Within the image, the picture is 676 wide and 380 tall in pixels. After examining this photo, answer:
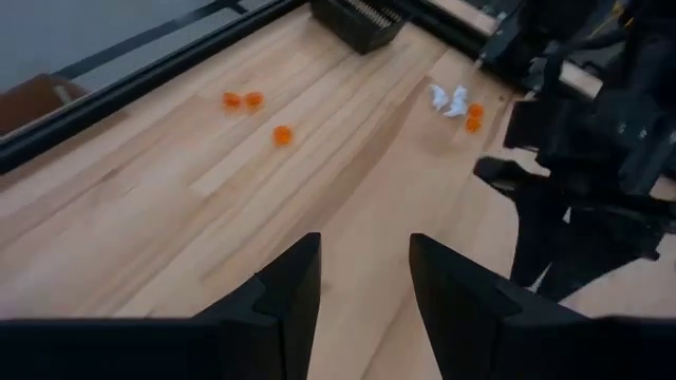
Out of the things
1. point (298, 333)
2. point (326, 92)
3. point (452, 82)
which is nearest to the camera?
point (298, 333)

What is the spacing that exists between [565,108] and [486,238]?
25.9 centimetres

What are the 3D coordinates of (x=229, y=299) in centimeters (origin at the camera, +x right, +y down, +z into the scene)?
(-2.1, 2.0, 6.5)

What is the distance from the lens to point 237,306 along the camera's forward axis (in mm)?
61

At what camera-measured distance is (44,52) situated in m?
1.402

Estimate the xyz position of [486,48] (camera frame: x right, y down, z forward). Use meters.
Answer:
(0.266, -0.264, 0.618)

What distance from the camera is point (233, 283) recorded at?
324mm

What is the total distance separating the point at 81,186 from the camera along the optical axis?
33.7 centimetres

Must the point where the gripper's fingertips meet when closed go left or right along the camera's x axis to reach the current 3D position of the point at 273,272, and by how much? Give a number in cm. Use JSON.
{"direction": "left", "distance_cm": 2.5}

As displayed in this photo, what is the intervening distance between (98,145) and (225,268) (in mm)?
197

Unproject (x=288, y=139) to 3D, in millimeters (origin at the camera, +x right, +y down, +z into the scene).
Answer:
(-65, -67, 431)

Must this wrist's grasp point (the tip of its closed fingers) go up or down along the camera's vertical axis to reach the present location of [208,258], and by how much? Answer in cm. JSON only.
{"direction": "down", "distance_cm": 4.4}

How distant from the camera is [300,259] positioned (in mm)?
85

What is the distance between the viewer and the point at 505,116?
56.6 cm

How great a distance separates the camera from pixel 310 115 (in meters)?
0.462

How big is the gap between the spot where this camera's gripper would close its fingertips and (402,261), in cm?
28.3

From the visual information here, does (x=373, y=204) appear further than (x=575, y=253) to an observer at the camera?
Yes

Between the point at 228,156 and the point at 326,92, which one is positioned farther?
the point at 326,92

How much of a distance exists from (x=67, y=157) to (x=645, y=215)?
1.599ft

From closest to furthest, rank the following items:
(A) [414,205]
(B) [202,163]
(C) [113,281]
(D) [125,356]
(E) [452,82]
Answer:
1. (D) [125,356]
2. (C) [113,281]
3. (B) [202,163]
4. (A) [414,205]
5. (E) [452,82]

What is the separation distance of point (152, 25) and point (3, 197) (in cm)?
167.7

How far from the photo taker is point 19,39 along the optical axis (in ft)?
4.599

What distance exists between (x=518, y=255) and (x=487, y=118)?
356mm

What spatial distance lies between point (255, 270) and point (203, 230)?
0.067m

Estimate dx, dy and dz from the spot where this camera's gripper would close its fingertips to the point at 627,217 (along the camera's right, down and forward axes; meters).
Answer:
(0.164, -0.004, 0.095)

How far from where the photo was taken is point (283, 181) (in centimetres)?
39.7

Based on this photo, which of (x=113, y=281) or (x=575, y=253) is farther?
(x=113, y=281)
